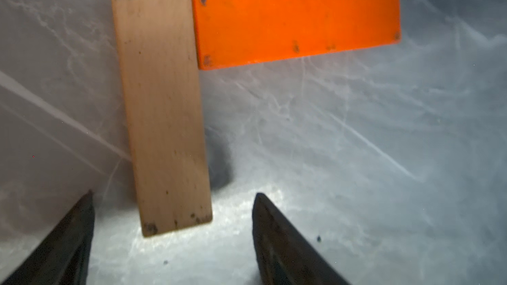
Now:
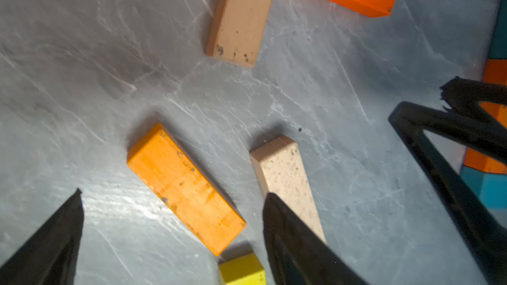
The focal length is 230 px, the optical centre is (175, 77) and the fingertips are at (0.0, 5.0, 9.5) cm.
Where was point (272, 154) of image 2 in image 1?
out of view
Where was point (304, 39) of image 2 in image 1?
[279, 122]
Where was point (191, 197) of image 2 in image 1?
out of view
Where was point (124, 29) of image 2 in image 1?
[20, 238]
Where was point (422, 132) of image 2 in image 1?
out of view
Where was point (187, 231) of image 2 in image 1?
out of view
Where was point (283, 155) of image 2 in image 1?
out of view
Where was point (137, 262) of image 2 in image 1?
out of view
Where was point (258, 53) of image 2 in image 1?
[212, 199]
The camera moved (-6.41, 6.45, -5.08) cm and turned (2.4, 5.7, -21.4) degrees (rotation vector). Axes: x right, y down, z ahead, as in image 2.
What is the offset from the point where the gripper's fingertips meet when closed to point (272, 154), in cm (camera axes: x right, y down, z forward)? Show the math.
In image 1: out of view, so can't triangulate
Depth by eye ≈ 14.9 cm
Right of the camera ≈ 6.4 cm
Down from the camera ≈ 4.7 cm
Offset = (right, down, depth) − fingertips = (6.4, 4.7, 14.9) − (0.0, 5.0, 9.5) = (6.4, -0.3, 5.4) cm
Is that point where the fingertips would close? no
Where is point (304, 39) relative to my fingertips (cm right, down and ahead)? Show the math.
In image 1: (279, 122)
Lens distortion: small
Without the rotation = (279, 122) rotated by (-2.4, -5.7, 21.4) degrees = (230, 160)
Parallax in y = 160 − 39 = 121 px
Pixels from centre = 160 − 77 = 83 px
Depth = (focal length × move down − pixels from centre × move ahead) ÷ parallax = (230 × 6.45 − 83 × (-5.08)) ÷ 121 = (1483.5 − (-421.64)) ÷ 121 = 1905.14 ÷ 121 = 15.7 cm
Right of the camera ≈ 8.8 cm
Down from the camera ≈ -2.4 cm
Offset = (right, down, depth) − fingertips = (8.8, -2.4, 15.7) − (0.0, 5.0, 9.5) = (8.8, -7.4, 6.2) cm
Is that point where the fingertips would close? no
